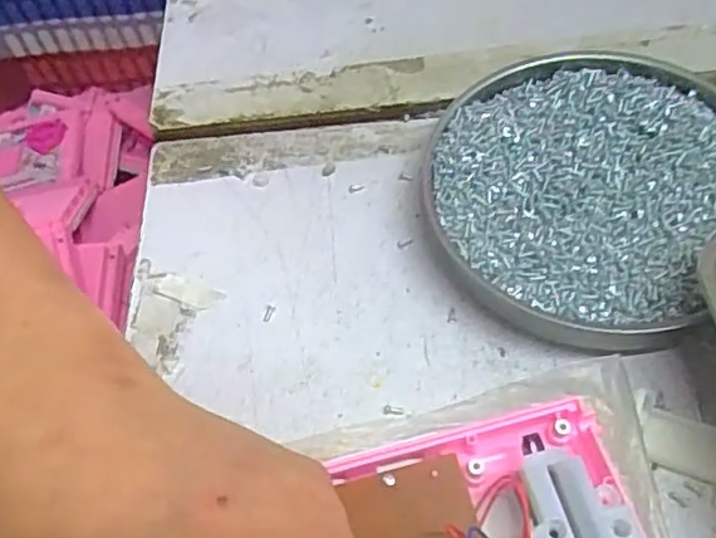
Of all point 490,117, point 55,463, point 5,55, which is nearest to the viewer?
point 55,463

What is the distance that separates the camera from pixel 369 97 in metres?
0.350

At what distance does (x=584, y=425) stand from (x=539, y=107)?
149 mm

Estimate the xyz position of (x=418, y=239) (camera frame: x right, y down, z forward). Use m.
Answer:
(0.025, -0.012, 0.311)

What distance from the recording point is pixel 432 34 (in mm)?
369

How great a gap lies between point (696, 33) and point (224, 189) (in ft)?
0.773

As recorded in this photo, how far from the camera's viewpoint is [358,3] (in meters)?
0.389

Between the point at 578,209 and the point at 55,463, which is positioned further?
the point at 578,209

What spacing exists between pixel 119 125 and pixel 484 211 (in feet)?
2.849

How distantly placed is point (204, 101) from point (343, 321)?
0.138 meters

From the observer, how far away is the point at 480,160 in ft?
0.999

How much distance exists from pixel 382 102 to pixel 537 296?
12.7 centimetres

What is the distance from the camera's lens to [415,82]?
1.152 ft

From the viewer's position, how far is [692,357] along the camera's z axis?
270mm

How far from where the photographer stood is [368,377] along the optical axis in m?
0.281

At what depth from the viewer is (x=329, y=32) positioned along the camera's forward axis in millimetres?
376

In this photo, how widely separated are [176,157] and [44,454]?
0.674ft

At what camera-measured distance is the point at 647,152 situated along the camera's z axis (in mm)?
300

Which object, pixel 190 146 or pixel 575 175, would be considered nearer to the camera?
pixel 575 175

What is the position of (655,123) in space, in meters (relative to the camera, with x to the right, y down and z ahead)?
(0.122, -0.059, 0.304)

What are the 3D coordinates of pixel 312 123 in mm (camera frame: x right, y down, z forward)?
(-22, -69, 352)

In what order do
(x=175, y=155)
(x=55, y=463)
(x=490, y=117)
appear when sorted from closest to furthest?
(x=55, y=463) → (x=490, y=117) → (x=175, y=155)
